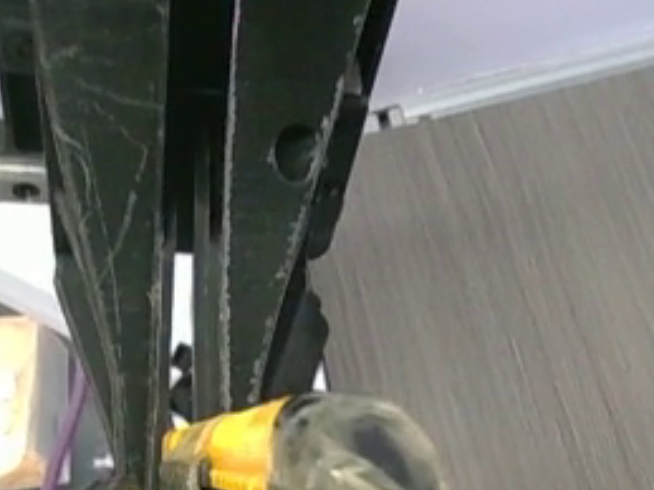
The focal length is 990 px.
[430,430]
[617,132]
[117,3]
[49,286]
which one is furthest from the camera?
[617,132]

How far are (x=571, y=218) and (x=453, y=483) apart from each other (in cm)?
20.5

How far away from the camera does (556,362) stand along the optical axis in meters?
0.609

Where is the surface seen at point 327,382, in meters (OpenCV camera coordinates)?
(0.000, 0.089, 0.630)

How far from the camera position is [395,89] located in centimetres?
80.7

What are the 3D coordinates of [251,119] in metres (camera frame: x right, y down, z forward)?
(-0.012, -0.019, 0.161)

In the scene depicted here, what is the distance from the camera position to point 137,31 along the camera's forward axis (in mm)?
152

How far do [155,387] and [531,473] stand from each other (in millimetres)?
437

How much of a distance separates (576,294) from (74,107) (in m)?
0.522

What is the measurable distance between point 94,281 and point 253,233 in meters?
0.028

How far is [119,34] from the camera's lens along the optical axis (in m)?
0.152

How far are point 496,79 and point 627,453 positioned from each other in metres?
0.326

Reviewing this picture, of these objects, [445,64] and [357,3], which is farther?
[445,64]

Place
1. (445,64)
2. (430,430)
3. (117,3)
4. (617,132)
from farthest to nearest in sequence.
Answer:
1. (445,64)
2. (617,132)
3. (430,430)
4. (117,3)

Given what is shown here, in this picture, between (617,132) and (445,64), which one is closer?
(617,132)

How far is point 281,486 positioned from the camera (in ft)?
0.283

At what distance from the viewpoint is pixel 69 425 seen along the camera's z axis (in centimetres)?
62.0

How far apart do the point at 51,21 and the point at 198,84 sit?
0.025m

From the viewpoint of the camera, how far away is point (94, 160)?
159 mm

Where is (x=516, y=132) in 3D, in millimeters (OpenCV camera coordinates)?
(133, -77, 723)

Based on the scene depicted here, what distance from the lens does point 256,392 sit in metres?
0.171

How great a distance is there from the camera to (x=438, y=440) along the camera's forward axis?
0.592 m
